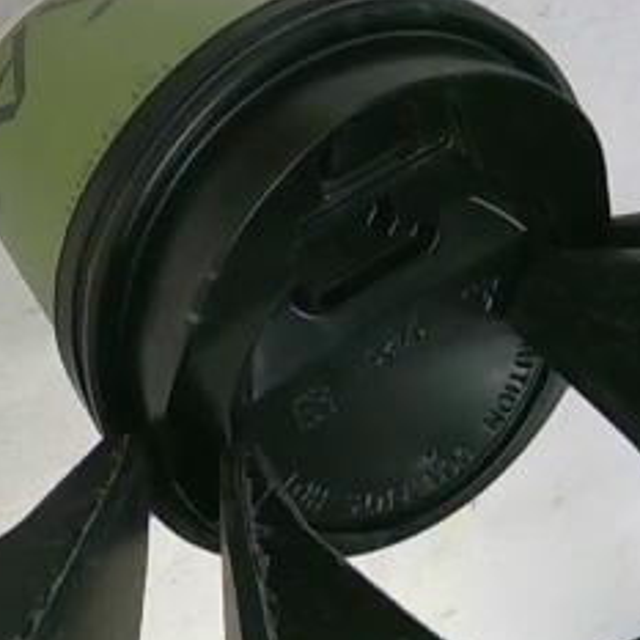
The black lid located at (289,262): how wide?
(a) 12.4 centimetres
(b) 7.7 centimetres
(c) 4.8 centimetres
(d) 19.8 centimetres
(b) 7.7 centimetres
